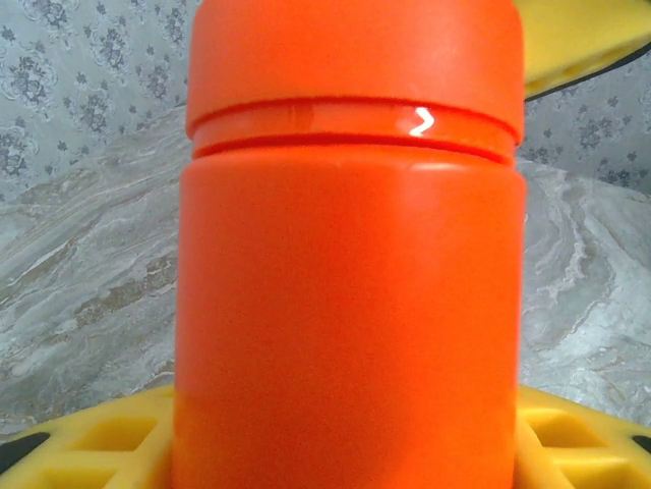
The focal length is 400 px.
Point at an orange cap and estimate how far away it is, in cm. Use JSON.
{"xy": [449, 53], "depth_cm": 4.4}
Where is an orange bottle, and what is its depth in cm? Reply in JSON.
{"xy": [353, 187], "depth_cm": 4.3}
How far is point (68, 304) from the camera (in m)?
0.352
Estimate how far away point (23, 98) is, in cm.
44.1
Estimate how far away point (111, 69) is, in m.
0.523
